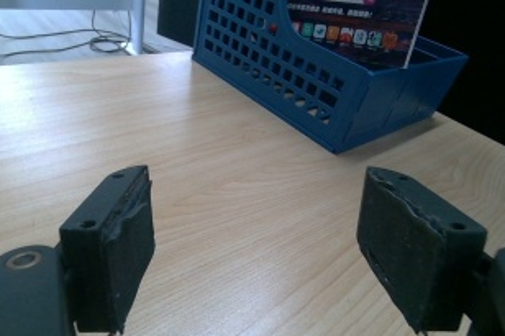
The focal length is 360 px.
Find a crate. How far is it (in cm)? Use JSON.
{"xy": [346, 102], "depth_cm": 34.5}
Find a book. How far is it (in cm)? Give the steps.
Location: (366, 28)
Edges: (299, 34), (417, 34)
Span in the image = 417 - 299 = 118 px
Real span ≈ 11.7 cm
Depth = focal length × real span / span in the image = 360 × 11.7 / 118 = 35.7 cm
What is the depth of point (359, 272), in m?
0.251
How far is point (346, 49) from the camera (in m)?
0.375
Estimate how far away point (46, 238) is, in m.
0.219
